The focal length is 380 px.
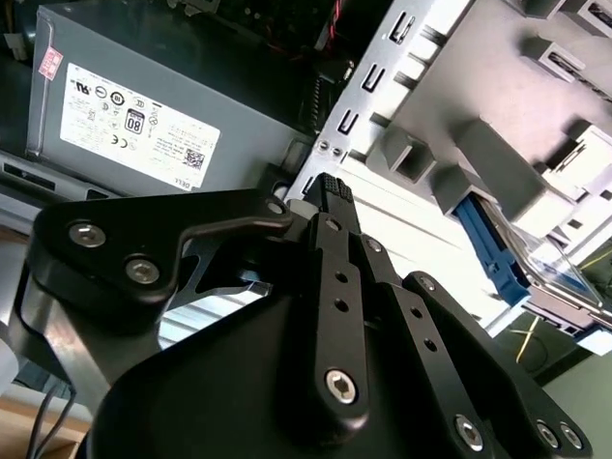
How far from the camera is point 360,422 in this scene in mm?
61

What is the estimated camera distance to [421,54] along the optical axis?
0.317 metres

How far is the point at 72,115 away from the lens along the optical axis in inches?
7.68

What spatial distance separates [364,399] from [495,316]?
0.483m

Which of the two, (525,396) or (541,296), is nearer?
(525,396)

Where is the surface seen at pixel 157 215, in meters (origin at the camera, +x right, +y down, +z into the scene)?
(-0.034, -0.003, 0.087)

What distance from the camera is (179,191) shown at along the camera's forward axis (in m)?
0.218

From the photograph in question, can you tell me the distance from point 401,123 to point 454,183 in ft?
0.246

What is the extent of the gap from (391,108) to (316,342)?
12.23 inches

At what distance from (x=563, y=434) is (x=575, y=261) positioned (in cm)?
43.0

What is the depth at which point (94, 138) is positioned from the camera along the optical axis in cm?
20.2

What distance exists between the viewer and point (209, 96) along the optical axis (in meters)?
0.187

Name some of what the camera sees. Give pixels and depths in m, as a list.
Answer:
- fixture (512,169): 0.261 m
- disk (548,271): 0.282 m

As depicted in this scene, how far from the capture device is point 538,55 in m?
0.290

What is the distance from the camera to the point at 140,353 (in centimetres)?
7.0

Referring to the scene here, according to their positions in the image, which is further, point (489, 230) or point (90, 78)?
point (489, 230)

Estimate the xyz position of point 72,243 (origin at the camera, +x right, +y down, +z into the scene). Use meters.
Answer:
(-0.043, 0.002, 0.070)

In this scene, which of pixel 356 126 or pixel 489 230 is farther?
pixel 489 230
